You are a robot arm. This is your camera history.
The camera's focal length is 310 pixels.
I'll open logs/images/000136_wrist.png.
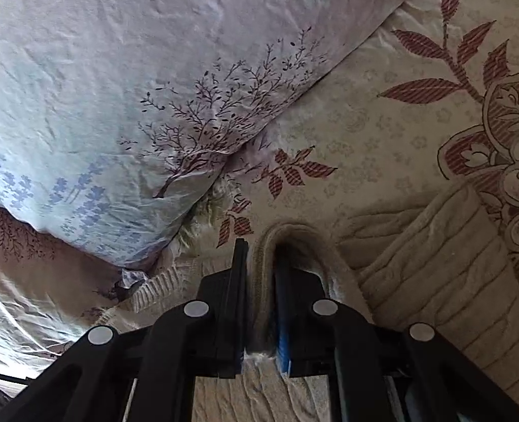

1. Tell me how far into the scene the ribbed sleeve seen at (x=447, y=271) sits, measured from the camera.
3.4 inches
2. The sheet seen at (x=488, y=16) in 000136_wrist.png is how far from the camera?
4.0 inches
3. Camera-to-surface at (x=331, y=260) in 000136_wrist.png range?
4.6 inches
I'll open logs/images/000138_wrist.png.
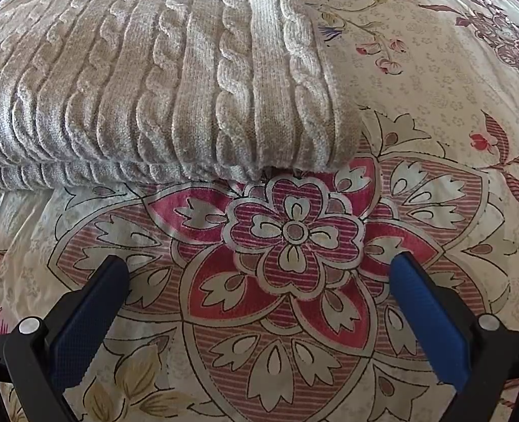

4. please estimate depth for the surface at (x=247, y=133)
3.9 inches
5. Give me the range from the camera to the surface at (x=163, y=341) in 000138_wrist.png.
4.1 inches
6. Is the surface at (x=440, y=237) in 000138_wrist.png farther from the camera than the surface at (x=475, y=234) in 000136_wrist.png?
yes
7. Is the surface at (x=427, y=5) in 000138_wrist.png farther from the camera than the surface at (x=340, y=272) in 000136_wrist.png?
yes
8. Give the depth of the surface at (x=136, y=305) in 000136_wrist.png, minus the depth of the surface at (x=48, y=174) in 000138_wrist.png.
6.1 inches
